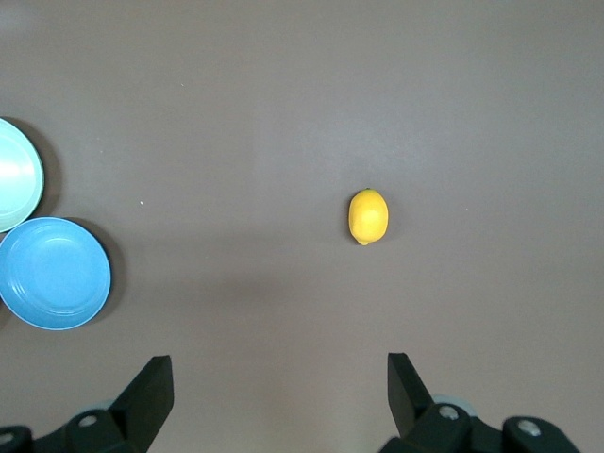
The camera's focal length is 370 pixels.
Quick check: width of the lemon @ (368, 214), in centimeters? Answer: 6.2 centimeters
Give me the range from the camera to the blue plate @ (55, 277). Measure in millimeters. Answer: 639 millimeters
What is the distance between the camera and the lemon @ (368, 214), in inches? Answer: 22.4 inches
